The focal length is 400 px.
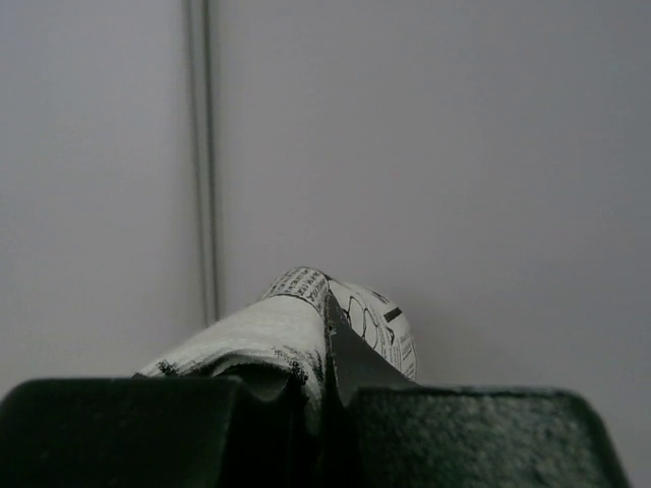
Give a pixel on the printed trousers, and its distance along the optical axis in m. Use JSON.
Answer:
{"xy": [295, 320], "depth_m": 0.113}

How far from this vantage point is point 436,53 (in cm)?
30.0

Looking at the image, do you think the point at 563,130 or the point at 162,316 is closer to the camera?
the point at 563,130

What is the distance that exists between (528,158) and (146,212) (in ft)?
1.605

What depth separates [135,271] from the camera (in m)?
0.591

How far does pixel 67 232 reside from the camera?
51.1cm

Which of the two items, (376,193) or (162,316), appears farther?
(162,316)

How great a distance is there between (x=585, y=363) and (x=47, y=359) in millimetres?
654

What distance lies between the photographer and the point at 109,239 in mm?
547

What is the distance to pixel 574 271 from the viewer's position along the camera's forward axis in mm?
278

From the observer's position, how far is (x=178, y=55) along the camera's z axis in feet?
1.653

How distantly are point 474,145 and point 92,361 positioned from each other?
618 millimetres

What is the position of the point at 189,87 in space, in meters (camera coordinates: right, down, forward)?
(-0.181, -0.212, 0.527)

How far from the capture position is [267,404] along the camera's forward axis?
1.62 inches

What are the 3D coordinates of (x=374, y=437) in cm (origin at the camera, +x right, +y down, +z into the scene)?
(0.4, 1.5, 3.2)

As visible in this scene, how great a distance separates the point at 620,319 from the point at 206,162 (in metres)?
0.504

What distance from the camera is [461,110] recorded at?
0.975 feet

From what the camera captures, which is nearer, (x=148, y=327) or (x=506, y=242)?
(x=506, y=242)
